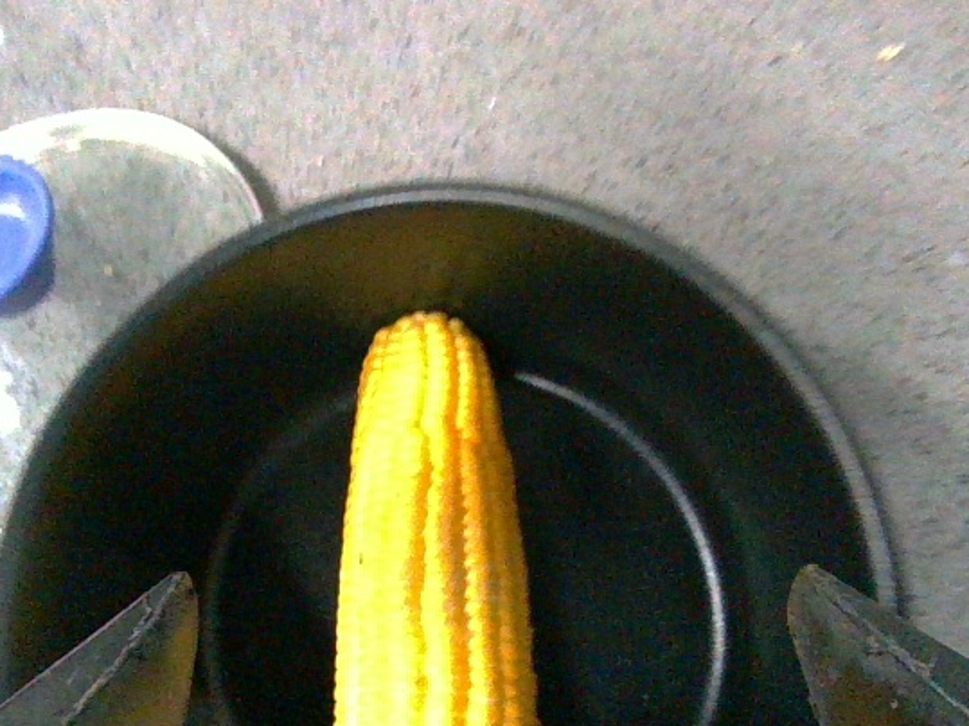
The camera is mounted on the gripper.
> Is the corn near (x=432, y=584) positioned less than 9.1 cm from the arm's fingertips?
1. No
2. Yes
2. Yes
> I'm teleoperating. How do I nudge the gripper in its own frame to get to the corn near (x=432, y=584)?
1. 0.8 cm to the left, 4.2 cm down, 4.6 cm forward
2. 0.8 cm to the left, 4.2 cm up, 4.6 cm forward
1. 0.8 cm to the left, 4.2 cm down, 4.6 cm forward
